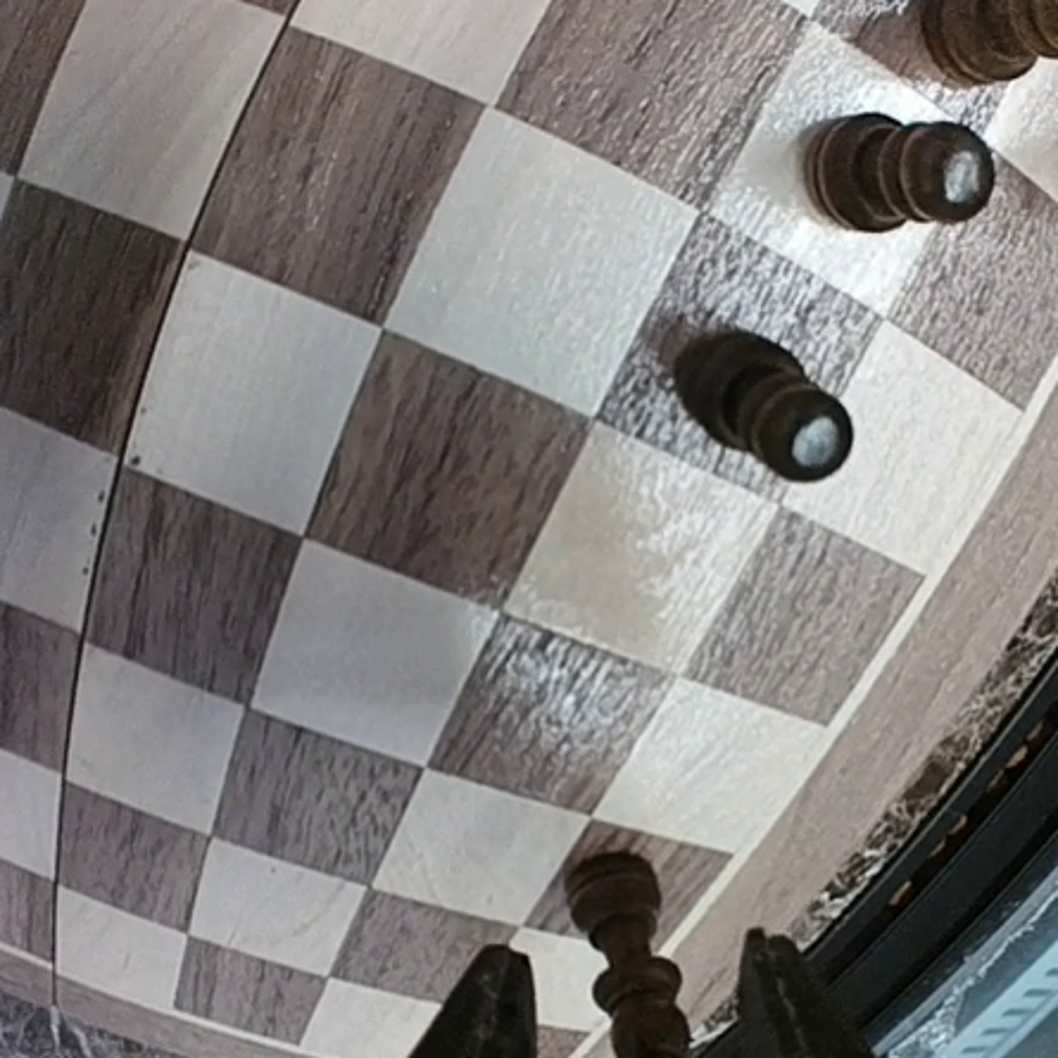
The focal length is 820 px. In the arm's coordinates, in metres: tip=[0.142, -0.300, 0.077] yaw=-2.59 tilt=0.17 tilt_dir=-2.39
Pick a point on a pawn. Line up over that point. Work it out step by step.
Pawn: pixel (990, 27)
Going straight down, the gripper lands at: (595, 782)
Error right in the image ≈ 0.052 m
Error up in the image ≈ 0.113 m
Image right, in the arm's axes = (cos(yaw), sin(yaw)) = (cos(-2.59), sin(-2.59)) = (-0.852, -0.524)
Image up, in the arm's axes = (-sin(yaw), cos(yaw)) = (0.524, -0.852)
Move = error right * image right + error up * image up = 0.052 * (-0.852, -0.524) + 0.113 * (0.524, -0.852) = (0.015, -0.124) m
New position = tip + move = (0.142, -0.300) + (0.015, -0.124) = (0.157, -0.424) m
Distance to move = sqrt(0.015^2 + (-0.124)^2) = 0.125 m
Lined up before moving (within 0.02 m)? 0.125 >= 0.02, so no
